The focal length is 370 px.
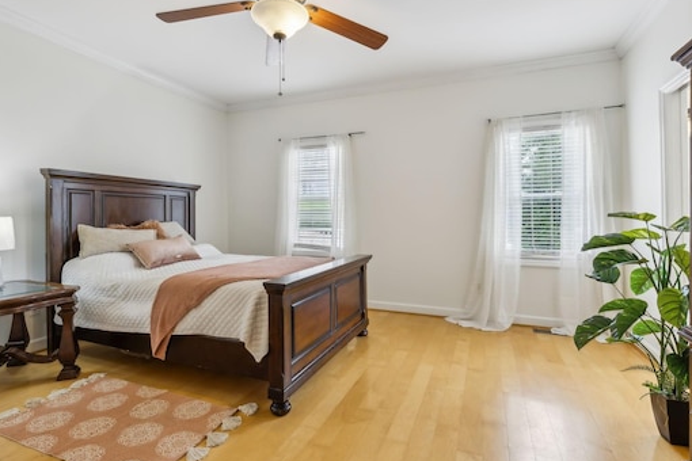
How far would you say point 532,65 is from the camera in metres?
3.85

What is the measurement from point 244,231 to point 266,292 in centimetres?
317

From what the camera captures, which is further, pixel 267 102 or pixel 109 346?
pixel 267 102

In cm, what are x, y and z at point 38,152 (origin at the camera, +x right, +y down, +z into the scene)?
(-261, -66, 298)

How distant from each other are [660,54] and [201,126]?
182 inches

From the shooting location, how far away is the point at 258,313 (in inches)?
85.0

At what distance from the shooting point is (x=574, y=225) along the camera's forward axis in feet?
12.2

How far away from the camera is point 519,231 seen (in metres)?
3.87

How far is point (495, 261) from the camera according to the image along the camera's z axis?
3.91 meters

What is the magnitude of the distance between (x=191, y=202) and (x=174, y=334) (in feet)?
7.70

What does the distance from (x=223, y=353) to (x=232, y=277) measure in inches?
18.9

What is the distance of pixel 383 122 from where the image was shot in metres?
4.41

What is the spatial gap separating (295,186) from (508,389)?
326 centimetres

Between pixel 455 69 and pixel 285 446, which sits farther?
pixel 455 69

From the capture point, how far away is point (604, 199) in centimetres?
361

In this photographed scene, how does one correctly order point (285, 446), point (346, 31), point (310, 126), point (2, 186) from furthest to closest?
point (310, 126)
point (2, 186)
point (346, 31)
point (285, 446)

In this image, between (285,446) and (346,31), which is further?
(346,31)

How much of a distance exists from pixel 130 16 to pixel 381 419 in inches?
134

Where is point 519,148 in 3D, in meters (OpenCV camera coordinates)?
(1.76, -0.85, 3.91)

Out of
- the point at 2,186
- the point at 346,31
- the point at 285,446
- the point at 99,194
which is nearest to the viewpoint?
the point at 285,446

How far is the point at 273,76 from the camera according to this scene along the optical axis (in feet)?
13.4

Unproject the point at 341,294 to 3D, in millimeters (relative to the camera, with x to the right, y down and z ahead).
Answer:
(-47, 515, 2985)

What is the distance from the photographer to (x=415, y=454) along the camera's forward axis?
5.86 feet
